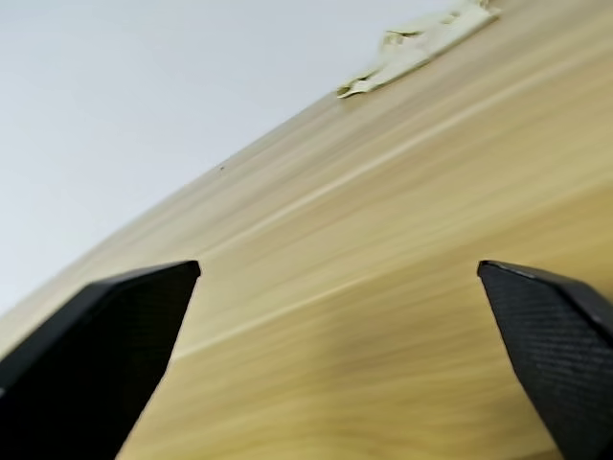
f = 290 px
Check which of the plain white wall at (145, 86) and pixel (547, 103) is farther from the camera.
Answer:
The plain white wall at (145, 86)
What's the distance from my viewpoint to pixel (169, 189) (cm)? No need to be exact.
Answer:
Approx. 68cm
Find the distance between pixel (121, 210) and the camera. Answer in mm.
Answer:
Approx. 703mm
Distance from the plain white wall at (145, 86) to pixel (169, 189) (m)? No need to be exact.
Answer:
Approx. 0.21m
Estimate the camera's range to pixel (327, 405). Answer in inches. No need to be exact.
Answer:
Approx. 5in
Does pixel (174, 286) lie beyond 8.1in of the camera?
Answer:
No
